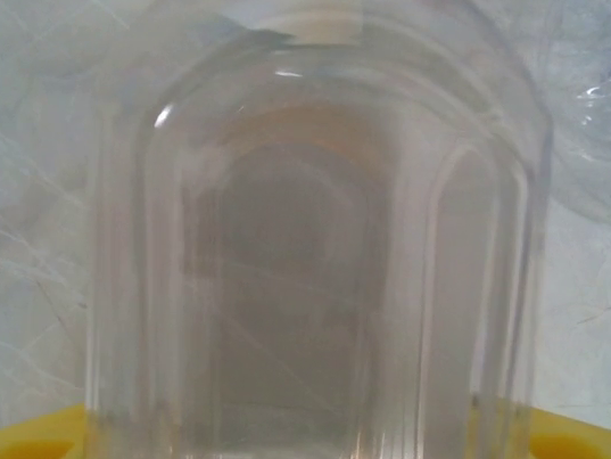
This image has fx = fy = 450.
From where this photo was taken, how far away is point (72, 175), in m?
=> About 0.097 m.
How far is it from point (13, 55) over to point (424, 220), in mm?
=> Estimated: 99 mm.
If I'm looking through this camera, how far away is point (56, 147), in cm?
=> About 9.6 cm.
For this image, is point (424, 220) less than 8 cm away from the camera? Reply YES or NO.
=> NO
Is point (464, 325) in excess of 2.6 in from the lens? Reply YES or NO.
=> YES
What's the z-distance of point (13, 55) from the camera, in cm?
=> Its depth is about 9.5 cm.
